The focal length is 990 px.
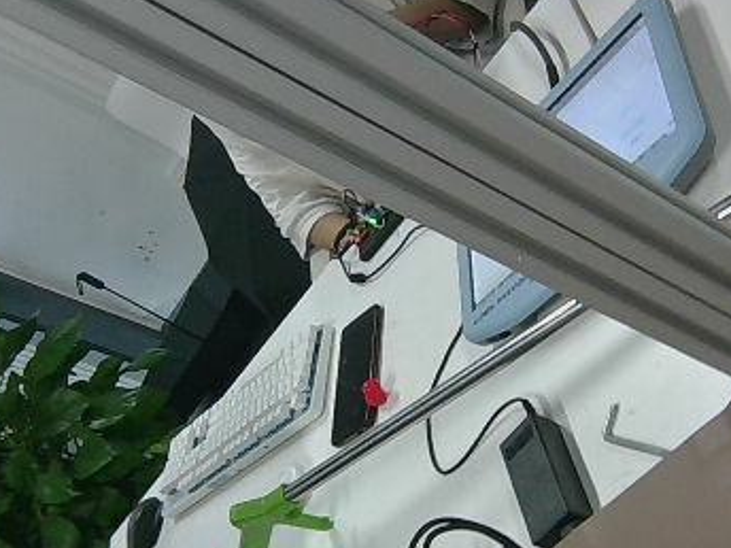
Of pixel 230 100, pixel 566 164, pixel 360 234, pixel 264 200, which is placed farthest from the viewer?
pixel 264 200

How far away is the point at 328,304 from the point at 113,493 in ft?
5.91

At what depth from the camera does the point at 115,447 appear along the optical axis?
2.83 meters

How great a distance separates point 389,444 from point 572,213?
0.62 meters

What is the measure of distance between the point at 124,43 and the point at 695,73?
597mm

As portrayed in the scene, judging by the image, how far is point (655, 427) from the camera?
2.283ft

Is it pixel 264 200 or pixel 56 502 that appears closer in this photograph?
pixel 264 200

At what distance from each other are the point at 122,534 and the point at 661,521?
124.2cm

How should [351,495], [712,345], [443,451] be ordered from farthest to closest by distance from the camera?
[351,495] → [443,451] → [712,345]

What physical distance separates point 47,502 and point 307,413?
6.042 ft

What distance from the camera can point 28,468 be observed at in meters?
2.77

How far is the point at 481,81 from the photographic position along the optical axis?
38.9cm

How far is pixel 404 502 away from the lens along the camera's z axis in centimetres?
94.1

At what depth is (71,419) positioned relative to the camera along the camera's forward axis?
112.14 inches

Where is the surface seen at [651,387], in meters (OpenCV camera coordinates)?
(0.211, 0.084, 0.717)

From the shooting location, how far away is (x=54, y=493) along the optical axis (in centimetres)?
274.8

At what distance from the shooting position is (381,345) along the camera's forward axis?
1108 millimetres

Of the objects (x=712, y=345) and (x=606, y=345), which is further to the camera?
(x=606, y=345)

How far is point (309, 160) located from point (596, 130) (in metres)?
0.53

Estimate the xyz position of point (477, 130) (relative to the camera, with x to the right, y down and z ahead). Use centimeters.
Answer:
(4.3, -5.5, 38.7)

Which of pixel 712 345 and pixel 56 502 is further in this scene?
pixel 56 502

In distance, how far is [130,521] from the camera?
5.111 ft

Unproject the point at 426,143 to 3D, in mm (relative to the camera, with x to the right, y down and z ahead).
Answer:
(24, -50, 386)
